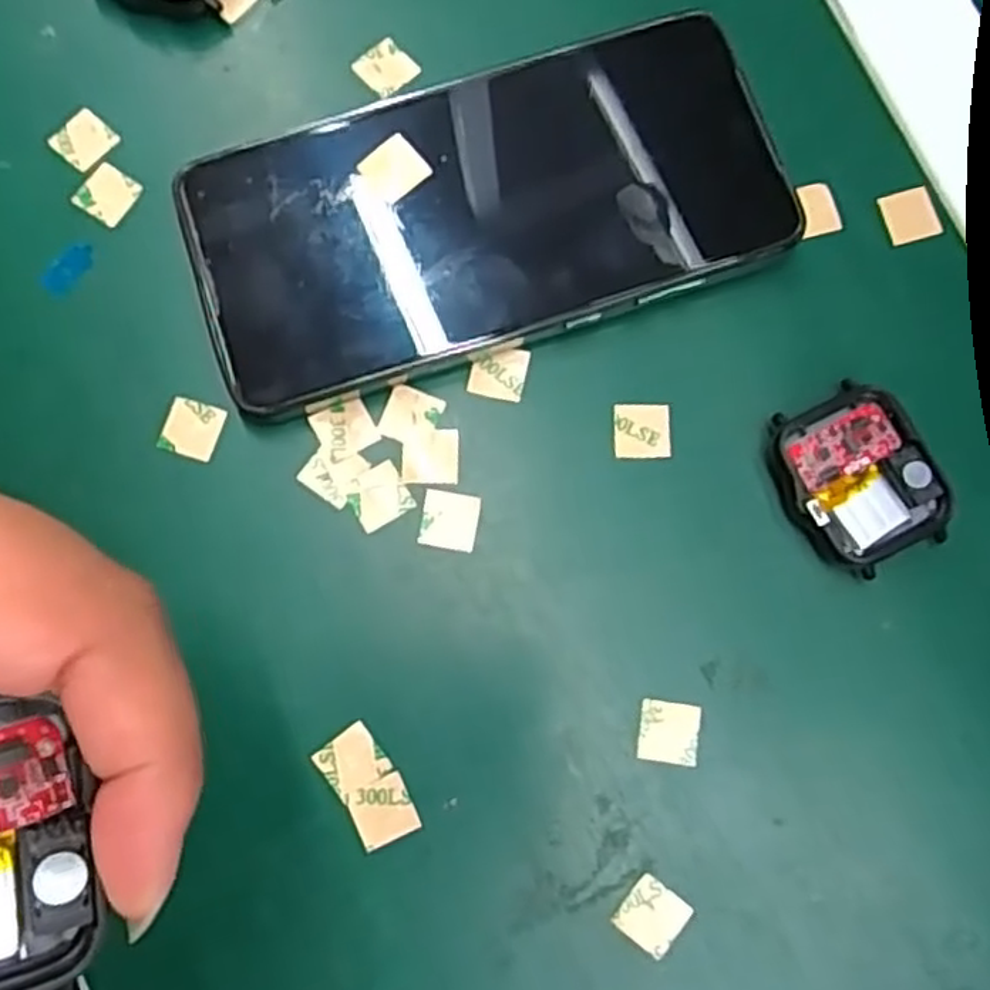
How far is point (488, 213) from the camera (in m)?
0.248
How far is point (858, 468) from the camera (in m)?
0.238
